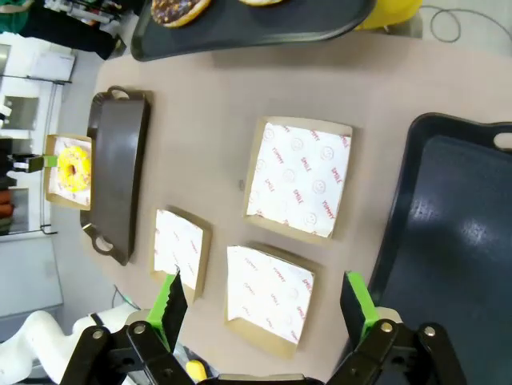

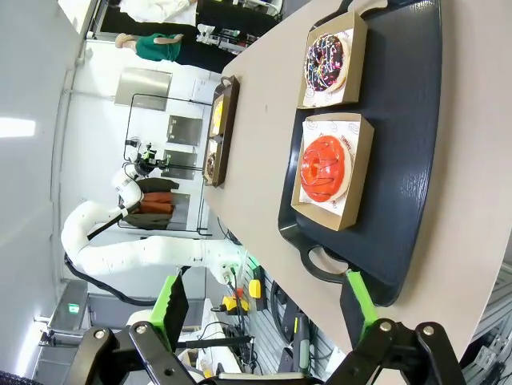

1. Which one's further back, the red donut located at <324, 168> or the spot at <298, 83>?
The spot at <298, 83>
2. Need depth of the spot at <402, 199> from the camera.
About 29.7 centimeters
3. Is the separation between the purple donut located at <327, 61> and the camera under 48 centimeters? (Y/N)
Y
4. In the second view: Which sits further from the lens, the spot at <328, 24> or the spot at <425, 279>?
The spot at <328, 24>
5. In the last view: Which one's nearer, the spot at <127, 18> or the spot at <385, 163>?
The spot at <385, 163>
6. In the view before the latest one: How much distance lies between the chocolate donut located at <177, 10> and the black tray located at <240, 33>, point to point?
About 11.4 centimeters
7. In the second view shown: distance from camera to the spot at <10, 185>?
About 230.3 centimeters
